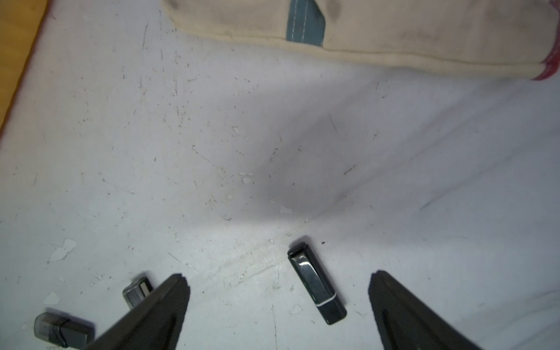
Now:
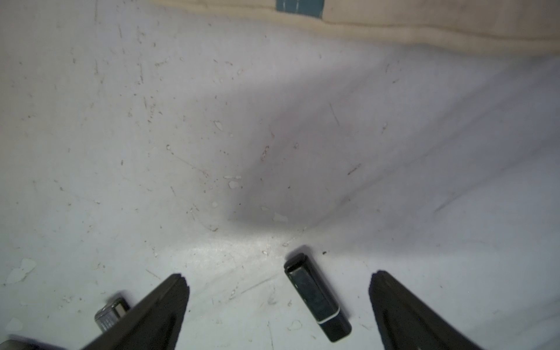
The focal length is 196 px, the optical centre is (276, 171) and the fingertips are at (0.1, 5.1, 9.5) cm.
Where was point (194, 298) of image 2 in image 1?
[208, 281]
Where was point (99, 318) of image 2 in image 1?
[126, 294]
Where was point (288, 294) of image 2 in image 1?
[290, 280]
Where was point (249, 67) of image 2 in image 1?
[263, 83]
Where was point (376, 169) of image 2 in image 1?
[369, 170]
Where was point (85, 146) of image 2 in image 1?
[126, 145]
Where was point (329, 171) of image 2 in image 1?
[328, 171]
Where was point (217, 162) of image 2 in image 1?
[233, 161]
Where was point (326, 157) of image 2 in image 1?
[326, 158]
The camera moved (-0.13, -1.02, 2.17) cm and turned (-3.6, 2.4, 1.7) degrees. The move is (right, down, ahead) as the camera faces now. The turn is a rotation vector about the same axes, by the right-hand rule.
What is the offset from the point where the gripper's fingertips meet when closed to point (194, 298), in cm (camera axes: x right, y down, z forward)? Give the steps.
Same point in image 1: (208, 281)
Lens distortion: small
With the camera's turn undone = (208, 281) rotated by (3.6, -2.4, -1.7) degrees = (204, 269)
Shift in y = 269 - 298 = -29 px
Pixels from centre = 269 - 171 = 98 px
Depth = (focal length * move down - pixels from centre * move ahead) / shift = (196 * (-1.02) - 98 * 2.17) / (-29) = (-199.92 - 212.66) / (-29) = -412.58 / (-29) = 14.2 cm
Right of the camera ≈ -5.9 cm
Down from the camera ≈ 8.6 cm
Offset = (right, down, depth) - fingertips = (-5.9, 8.6, 14.2) - (0.1, 5.1, 9.5) = (-6.0, 3.5, 4.7) cm
Between the fingers? no
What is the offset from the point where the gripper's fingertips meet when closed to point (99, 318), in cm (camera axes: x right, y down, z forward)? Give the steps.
Same point in image 1: (126, 294)
Lens distortion: small
With the camera's turn undone = (126, 294) rotated by (3.6, -2.4, -1.7) degrees = (122, 286)
Shift in y = 286 - 318 = -32 px
Pixels from centre = 286 - 171 = 115 px
Depth = (focal length * move down - pixels from centre * move ahead) / shift = (196 * (-1.02) - 115 * 2.17) / (-32) = (-199.92 - 249.55) / (-32) = -449.47 / (-32) = 14.0 cm
Right of the camera ≈ -12.6 cm
Down from the camera ≈ 9.8 cm
Offset = (right, down, depth) - fingertips = (-12.6, 9.8, 14.0) - (0.1, 5.1, 9.5) = (-12.7, 4.7, 4.5) cm
Between the fingers? no
